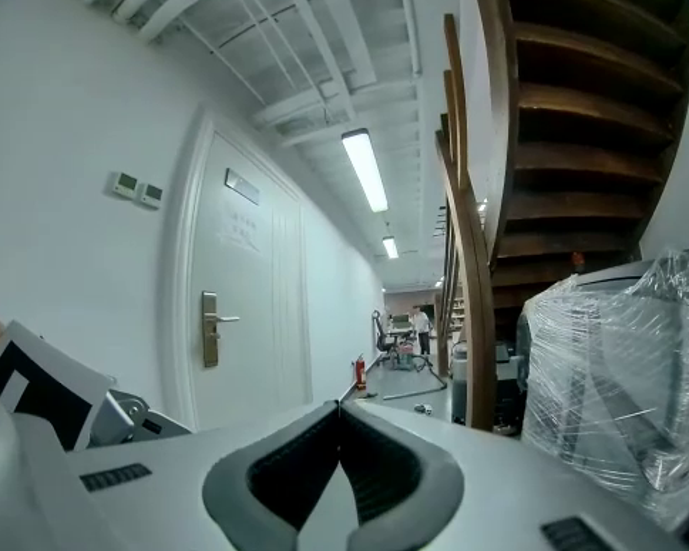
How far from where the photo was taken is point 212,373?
0.829 metres

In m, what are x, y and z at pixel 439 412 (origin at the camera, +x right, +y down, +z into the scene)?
(0.964, 1.356, 1.824)

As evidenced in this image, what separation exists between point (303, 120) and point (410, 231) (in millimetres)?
2845

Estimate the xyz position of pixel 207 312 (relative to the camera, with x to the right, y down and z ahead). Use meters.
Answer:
(-0.620, 0.160, 0.860)

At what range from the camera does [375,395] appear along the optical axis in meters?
2.500

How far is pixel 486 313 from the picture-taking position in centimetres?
118.0

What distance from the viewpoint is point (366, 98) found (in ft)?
4.765

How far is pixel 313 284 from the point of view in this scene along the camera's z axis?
1923 millimetres

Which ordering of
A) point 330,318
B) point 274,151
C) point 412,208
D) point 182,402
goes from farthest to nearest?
point 412,208 → point 330,318 → point 274,151 → point 182,402

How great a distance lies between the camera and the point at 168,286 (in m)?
0.700

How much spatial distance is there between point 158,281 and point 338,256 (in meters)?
2.050

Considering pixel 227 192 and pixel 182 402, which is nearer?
pixel 182 402

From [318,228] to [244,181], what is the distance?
1017 mm

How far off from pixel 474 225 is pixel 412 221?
7.783 ft

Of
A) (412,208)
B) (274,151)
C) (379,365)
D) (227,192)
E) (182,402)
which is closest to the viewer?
(182,402)

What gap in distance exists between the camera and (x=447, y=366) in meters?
3.003

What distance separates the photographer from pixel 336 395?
2.088 metres

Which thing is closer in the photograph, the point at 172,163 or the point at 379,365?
the point at 172,163

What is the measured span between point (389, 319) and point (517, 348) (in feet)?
12.305

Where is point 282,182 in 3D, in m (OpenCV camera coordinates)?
(-0.485, -0.740, 1.615)

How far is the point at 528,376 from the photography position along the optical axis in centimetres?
65.6

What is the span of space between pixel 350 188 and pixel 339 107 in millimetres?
1183
